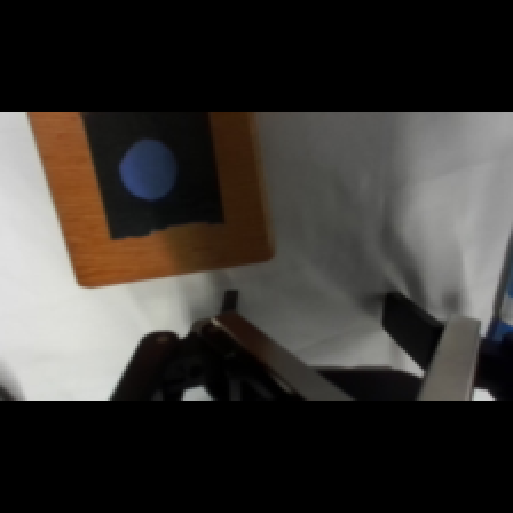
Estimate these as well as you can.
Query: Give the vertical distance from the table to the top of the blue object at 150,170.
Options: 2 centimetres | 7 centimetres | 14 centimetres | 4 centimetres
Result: 4 centimetres
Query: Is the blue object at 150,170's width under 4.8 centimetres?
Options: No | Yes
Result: Yes
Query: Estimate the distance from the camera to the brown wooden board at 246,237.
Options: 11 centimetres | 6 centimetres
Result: 11 centimetres
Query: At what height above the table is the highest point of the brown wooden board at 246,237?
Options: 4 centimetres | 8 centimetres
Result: 4 centimetres
